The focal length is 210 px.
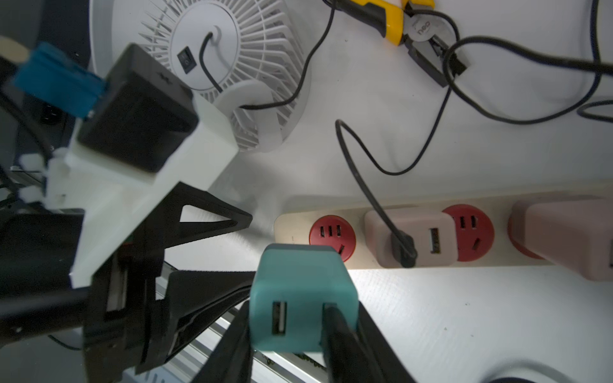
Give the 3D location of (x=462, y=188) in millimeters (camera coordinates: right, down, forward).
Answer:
(128, 0, 171)

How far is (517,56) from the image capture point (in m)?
0.16

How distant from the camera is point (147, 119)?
72mm

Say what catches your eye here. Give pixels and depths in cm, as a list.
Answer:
- power strip (292, 226): 17.9 cm
- white fan (232, 49): 14.6 cm
- pink charger (420, 223): 11.1 cm
- teal charger (298, 284): 7.4 cm
- end socket (332, 232): 17.0 cm

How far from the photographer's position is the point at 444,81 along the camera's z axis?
0.17 meters

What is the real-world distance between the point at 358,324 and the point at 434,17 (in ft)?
0.66

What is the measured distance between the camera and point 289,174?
0.674 feet

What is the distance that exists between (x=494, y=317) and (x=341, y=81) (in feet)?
0.72

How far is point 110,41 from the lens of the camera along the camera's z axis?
166 millimetres

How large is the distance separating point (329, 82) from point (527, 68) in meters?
0.14

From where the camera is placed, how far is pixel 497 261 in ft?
0.47

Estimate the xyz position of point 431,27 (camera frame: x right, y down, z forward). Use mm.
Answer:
(98, -112, 160)

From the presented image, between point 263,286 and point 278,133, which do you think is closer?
point 263,286

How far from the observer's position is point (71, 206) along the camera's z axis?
0.10 metres

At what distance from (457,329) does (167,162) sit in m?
0.23

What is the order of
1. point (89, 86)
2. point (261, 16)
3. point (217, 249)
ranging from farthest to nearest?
point (217, 249) → point (261, 16) → point (89, 86)

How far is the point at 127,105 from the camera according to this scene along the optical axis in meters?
0.07

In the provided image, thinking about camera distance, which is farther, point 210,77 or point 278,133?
point 278,133
